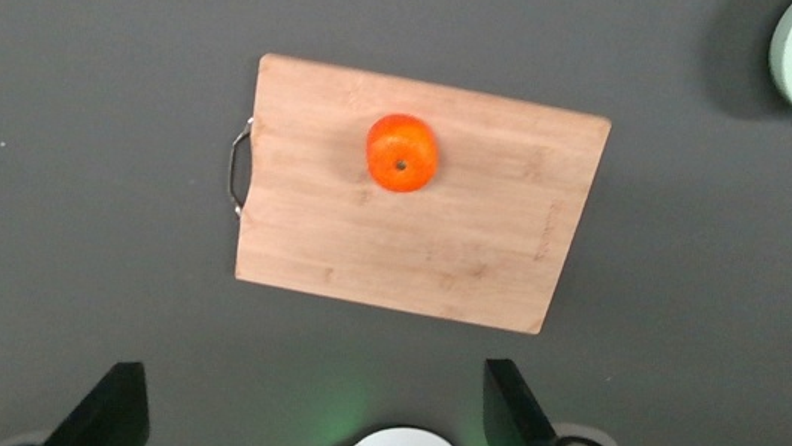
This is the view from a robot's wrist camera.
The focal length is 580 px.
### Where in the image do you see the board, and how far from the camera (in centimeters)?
x=469, y=234, 58 centimetres

